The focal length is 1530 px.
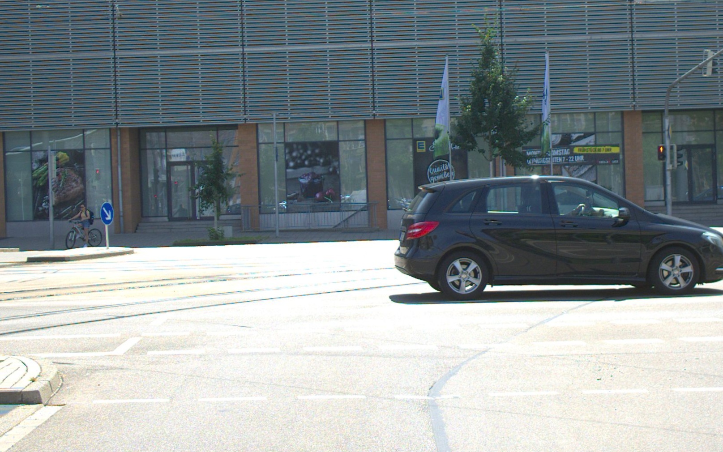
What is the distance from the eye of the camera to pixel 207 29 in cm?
6401

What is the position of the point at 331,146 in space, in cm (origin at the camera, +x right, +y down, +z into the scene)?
(-126, -333, 6428)

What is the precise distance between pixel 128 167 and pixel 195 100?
4.08 m

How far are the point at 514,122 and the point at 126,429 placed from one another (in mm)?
47176

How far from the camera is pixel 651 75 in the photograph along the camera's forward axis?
63.0m

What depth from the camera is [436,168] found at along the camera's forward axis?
64105 millimetres

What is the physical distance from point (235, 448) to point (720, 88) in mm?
56464

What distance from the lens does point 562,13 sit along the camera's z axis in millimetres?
63247

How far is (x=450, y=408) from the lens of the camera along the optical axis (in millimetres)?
10568

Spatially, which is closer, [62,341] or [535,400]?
[535,400]

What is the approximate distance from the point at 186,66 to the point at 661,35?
19676mm

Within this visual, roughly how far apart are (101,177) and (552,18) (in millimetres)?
20000

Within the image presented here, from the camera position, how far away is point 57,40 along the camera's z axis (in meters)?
64.1

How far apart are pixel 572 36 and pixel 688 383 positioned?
172ft

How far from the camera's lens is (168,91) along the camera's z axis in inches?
2520

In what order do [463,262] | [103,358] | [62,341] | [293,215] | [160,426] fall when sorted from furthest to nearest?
[293,215]
[463,262]
[62,341]
[103,358]
[160,426]

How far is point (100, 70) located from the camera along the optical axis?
6401 cm

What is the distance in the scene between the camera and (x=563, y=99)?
6158cm

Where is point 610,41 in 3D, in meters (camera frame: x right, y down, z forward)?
(10.27, -7.56, 63.18)

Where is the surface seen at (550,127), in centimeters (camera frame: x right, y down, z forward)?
(689, -356, 5574)

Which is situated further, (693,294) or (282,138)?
(282,138)

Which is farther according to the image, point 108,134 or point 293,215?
point 108,134

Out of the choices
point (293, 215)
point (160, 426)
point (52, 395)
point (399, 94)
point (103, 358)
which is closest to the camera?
point (160, 426)
